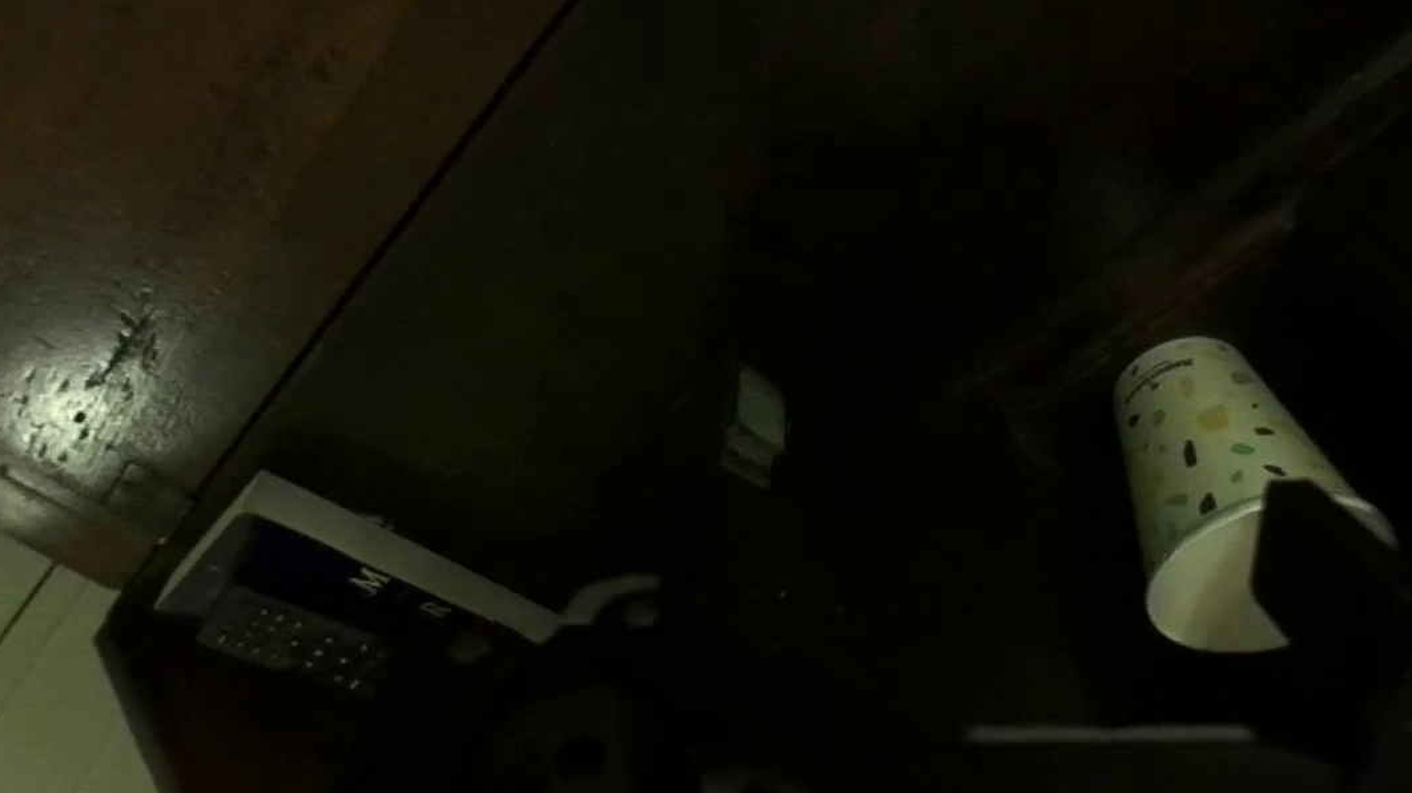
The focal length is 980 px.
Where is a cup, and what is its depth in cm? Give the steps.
Location: (1213, 435)
Edges: (1143, 560), (1297, 425)
Span in the image = √((1297 - 1143)² + (560 - 425)²) = 205 px
True span ≈ 7.8 cm
Depth = focal length × true span / span in the image = 980 × 7.8 / 205 = 37.3 cm
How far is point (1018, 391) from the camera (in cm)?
44.6
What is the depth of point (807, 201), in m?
0.39
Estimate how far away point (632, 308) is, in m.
0.42
